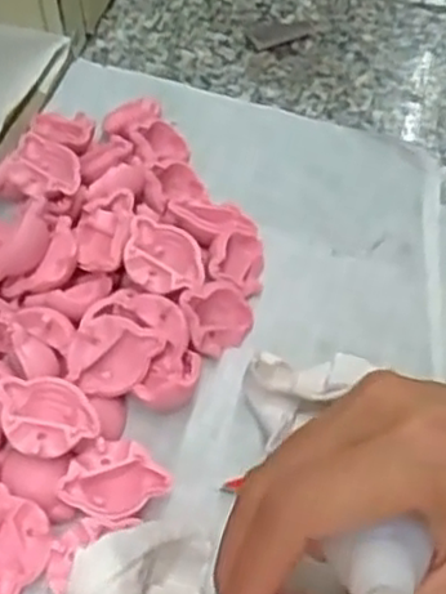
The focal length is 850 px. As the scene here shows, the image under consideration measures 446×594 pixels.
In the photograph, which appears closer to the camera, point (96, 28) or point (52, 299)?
point (52, 299)

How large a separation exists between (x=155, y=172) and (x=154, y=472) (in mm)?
129

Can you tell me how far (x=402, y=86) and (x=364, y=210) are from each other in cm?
9.0

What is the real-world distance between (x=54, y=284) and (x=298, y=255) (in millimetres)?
106

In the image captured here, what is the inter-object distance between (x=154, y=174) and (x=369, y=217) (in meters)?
0.099

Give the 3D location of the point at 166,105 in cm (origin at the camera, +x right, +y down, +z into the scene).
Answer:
(-2.8, -9.6, 42.4)

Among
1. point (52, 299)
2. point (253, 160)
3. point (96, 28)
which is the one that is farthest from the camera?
point (96, 28)

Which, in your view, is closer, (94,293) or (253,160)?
(94,293)

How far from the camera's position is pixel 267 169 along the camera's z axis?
39.9 cm

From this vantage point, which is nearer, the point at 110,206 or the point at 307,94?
the point at 110,206

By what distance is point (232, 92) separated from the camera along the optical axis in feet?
1.401

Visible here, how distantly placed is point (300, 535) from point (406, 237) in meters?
0.192

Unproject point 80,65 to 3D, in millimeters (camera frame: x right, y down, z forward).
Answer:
(-74, -121, 442)

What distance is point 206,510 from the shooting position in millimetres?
300

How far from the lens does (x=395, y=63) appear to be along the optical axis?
0.443 metres

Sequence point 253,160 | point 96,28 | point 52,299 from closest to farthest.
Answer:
point 52,299 → point 253,160 → point 96,28

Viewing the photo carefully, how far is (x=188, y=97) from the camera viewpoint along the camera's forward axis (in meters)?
0.424

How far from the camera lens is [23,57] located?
41.7 cm

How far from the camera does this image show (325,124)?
41.2 cm

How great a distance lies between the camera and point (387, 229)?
0.378 metres

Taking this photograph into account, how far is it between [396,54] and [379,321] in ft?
0.568

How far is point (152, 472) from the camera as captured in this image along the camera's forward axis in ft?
0.979

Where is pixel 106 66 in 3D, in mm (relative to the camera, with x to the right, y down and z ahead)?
(-60, -120, 439)
